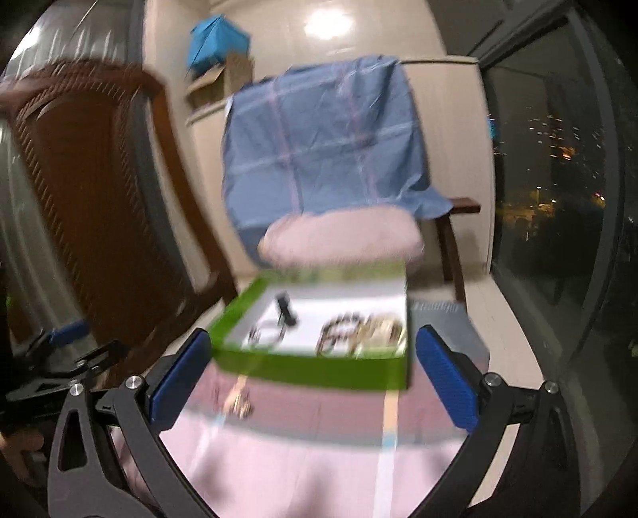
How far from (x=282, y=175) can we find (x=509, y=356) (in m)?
1.22

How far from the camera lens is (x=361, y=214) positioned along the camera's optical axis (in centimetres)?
69.8

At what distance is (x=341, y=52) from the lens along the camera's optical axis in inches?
39.57

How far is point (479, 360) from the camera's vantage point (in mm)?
257

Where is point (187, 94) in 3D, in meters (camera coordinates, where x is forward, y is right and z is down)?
(1.122, -0.800, -1.036)

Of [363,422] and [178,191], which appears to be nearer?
[363,422]

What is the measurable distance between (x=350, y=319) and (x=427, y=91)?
3.403ft

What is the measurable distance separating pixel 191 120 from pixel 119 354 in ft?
4.88

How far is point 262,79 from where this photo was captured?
1.00m

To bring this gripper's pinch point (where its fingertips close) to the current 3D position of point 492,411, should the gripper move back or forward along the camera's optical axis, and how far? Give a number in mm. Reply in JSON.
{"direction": "back", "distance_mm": 80}

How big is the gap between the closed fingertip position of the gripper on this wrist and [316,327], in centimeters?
28.0

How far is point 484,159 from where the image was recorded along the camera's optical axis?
863 millimetres

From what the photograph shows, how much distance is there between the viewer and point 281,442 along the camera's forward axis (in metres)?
0.21

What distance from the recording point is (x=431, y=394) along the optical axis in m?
0.22

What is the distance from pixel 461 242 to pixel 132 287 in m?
1.27

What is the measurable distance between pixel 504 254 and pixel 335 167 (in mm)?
927

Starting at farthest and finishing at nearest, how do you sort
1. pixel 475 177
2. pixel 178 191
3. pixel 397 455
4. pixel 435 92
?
pixel 475 177
pixel 435 92
pixel 178 191
pixel 397 455

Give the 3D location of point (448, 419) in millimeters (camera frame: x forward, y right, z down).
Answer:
(185, 138, 165)

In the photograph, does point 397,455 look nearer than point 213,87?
Yes

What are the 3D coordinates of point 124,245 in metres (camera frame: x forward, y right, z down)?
(0.280, -0.279, -0.020)

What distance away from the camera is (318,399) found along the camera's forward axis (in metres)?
0.26

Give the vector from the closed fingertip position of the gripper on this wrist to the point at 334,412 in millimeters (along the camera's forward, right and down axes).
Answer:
(111, 21, 137)

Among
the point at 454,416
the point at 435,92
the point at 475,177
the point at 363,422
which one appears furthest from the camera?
the point at 475,177

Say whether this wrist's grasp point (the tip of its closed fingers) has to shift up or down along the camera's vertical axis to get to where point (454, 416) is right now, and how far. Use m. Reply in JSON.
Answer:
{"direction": "down", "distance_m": 0.022}

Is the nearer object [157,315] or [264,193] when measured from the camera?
[157,315]

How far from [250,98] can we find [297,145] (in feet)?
1.22

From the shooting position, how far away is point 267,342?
38.6cm
